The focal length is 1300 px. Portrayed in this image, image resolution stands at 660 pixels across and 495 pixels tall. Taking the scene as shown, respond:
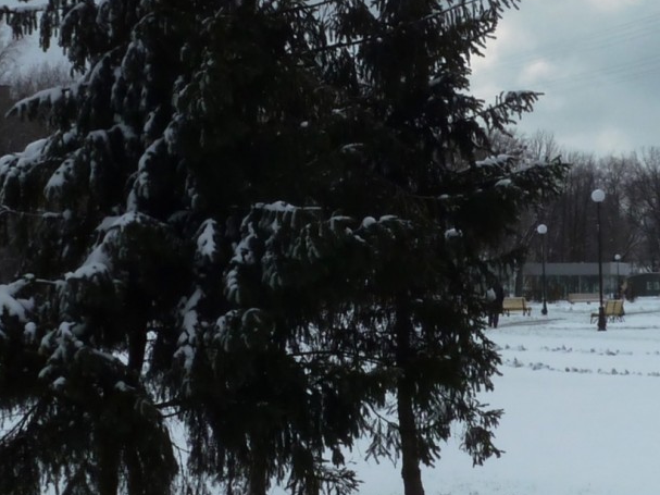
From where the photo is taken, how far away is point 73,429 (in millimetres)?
7867

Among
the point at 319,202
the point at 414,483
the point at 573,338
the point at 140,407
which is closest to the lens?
the point at 140,407

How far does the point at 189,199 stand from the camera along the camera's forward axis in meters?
8.36

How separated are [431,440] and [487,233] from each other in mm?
2012

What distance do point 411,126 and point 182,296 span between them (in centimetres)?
317

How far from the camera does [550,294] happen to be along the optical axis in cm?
7030

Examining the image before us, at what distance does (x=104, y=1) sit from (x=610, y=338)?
32929mm

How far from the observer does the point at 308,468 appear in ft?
27.4

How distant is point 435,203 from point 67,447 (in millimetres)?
4084

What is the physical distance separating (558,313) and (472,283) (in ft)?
166

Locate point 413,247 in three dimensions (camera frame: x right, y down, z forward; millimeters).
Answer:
(551, -4, 8617)

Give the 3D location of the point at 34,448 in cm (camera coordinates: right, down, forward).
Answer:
(-178, 120, 793)

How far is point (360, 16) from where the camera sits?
10274mm

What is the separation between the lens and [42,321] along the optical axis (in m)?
7.86

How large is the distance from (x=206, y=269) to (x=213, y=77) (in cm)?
128

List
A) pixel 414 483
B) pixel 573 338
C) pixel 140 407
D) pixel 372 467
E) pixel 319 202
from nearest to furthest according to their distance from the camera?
1. pixel 140 407
2. pixel 319 202
3. pixel 414 483
4. pixel 372 467
5. pixel 573 338

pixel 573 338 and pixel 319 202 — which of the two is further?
pixel 573 338

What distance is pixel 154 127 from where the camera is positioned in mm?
8520

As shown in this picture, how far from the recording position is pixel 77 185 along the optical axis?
8421mm

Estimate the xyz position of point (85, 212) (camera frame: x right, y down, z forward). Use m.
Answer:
(-1.64, -0.23, 8.66)

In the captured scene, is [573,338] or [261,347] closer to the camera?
[261,347]

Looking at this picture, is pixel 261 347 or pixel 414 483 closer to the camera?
pixel 261 347

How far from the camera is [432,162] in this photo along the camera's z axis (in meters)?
11.1
